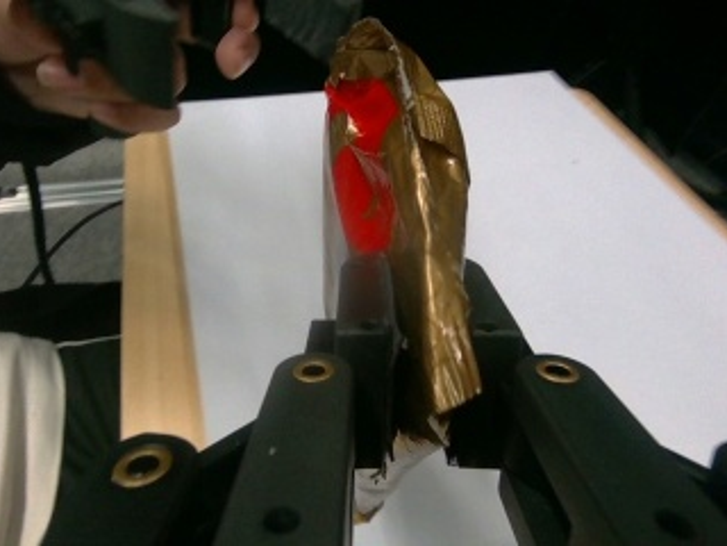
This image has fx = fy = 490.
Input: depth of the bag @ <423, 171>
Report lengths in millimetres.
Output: 90 millimetres.
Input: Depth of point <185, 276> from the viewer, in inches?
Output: 15.6 inches.
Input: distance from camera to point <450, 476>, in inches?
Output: 12.2 inches.
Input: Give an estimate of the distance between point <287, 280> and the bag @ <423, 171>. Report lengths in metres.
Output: 0.319 metres.
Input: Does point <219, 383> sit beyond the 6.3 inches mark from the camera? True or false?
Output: True.
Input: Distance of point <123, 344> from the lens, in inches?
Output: 14.5 inches.
